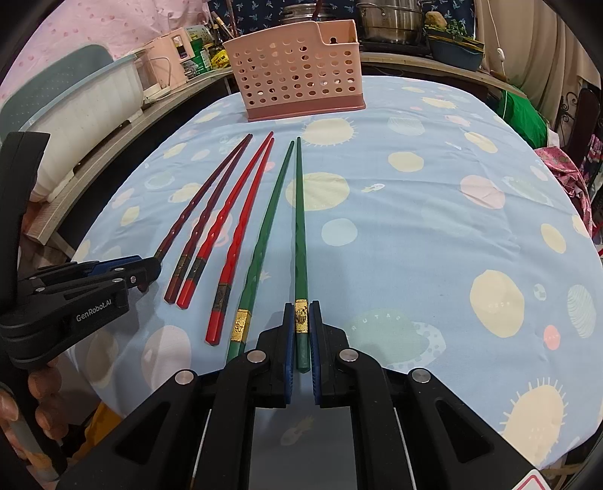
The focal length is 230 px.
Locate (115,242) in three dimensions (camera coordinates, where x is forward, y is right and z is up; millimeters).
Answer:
(210, -221, 12)

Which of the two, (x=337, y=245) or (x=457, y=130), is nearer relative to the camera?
(x=337, y=245)

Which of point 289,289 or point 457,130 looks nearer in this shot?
point 289,289

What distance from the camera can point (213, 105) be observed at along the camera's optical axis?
467 mm

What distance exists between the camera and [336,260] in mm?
146

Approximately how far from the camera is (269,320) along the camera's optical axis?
5.10 inches

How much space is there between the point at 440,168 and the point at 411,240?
9.9cm

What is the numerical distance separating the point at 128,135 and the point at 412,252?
1.640 feet

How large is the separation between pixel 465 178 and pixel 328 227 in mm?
141

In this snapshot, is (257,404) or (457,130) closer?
(257,404)

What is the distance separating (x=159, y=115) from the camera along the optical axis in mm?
380

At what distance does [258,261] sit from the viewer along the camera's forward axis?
0.504 ft

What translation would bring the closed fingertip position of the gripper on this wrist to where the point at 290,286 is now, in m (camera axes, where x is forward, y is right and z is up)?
(0.012, -0.009, 0.017)

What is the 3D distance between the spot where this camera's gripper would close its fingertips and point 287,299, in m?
0.016

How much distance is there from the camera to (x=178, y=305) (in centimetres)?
14.2

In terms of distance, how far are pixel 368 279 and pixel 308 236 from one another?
52 millimetres

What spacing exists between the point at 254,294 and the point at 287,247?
40mm

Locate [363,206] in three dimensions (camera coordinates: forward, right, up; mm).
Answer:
(170, 46, 35)

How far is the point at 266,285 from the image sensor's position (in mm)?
144

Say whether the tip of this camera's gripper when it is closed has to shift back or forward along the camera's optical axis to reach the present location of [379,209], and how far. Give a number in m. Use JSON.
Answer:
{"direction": "forward", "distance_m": 0.036}

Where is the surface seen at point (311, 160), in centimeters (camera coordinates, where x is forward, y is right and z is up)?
(21.9, 0.8, 9.3)

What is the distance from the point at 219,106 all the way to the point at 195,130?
5.53 inches

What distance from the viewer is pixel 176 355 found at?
12.4cm

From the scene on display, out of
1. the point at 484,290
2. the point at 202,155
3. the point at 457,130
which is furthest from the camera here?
the point at 202,155

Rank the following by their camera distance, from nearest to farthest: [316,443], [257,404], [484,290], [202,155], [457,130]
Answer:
[257,404], [316,443], [484,290], [457,130], [202,155]

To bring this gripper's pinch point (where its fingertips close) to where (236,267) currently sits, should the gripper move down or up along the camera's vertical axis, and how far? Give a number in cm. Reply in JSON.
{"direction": "up", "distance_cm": 2.7}

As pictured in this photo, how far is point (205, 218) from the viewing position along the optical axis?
0.632ft
